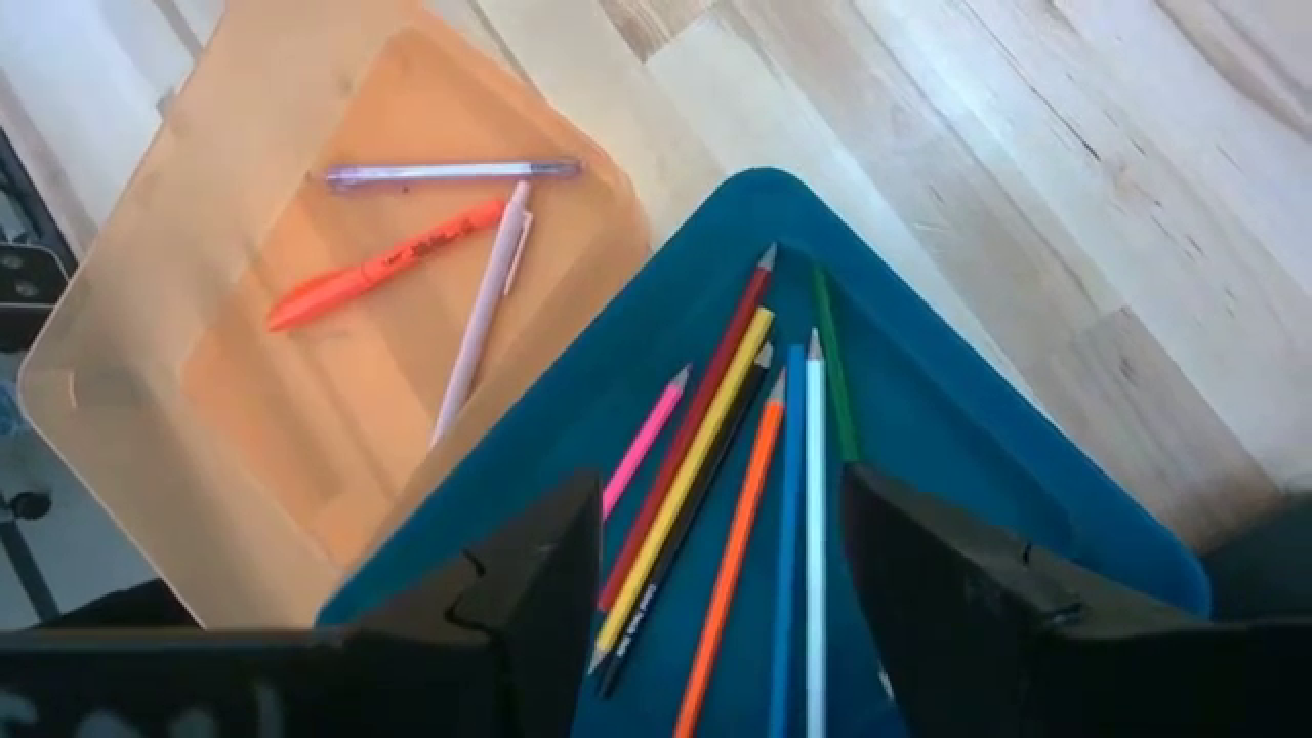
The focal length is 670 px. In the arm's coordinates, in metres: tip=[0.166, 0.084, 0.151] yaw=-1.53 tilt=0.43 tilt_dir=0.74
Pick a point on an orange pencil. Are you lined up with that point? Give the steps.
Orange pencil: pixel (771, 417)
Spot straight below the gripper: (796, 405)
Error right in the picture ≈ -0.010 m
Error up in the picture ≈ -0.005 m
Picture right, in the arm's axes = (cos(yaw), sin(yaw)) = (cos(-1.53), sin(-1.53)) = (0.041, -0.999)
Picture up, in the arm's axes = (-sin(yaw), cos(yaw)) = (0.999, 0.041)
Move = error right × picture right + error up × picture up = -0.010 × (0.041, -0.999) + (-0.005) × (0.999, 0.041) = (-0.005, 0.010) m
Goal = tip + move = (0.166, 0.084) + (-0.005, 0.010) = (0.161, 0.094) m
Length of the move = √((-0.005)² + 0.010²) = 0.011 m
Lined up (within 0.02 m)? 0.011 < 0.02, so yes
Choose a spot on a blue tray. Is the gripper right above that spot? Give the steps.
Blue tray: pixel (958, 437)
Spot straight below the gripper: (796, 405)
Error right in the picture ≈ 0.061 m
Error up in the picture ≈ -0.011 m
Picture right, in the arm's axes = (cos(yaw), sin(yaw)) = (cos(-1.53), sin(-1.53)) = (0.041, -0.999)
Picture up, in the arm's axes = (-sin(yaw), cos(yaw)) = (0.999, 0.041)
Move = error right × picture right + error up × picture up = 0.061 × (0.041, -0.999) + (-0.011) × (0.999, 0.041) = (-0.008, -0.061) m
Goal = tip + move = (0.166, 0.084) + (-0.008, -0.061) = (0.158, 0.023) m
Length of the move = √((-0.008)² + (-0.061)²) = 0.062 m
Lined up (within 0.02 m)? 0.062 ≥ 0.02, so no
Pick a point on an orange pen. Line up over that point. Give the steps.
Orange pen: pixel (335, 288)
Spot straight below the gripper: (796, 405)
Error right in the picture ≈ -0.221 m
Error up in the picture ≈ 0.052 m
Picture right, in the arm's axes = (cos(yaw), sin(yaw)) = (cos(-1.53), sin(-1.53)) = (0.041, -0.999)
Picture up, in the arm's axes = (-sin(yaw), cos(yaw)) = (0.999, 0.041)
Move = error right × picture right + error up × picture up = -0.221 × (0.041, -0.999) + 0.052 × (0.999, 0.041) = (0.043, 0.223) m
Goal = tip + move = (0.166, 0.084) + (0.043, 0.223) = (0.209, 0.307) m
Length of the move = √(0.043² + 0.223²) = 0.227 m
Lined up to begin with (within 0.02 m)? 0.227 ≥ 0.02, so no
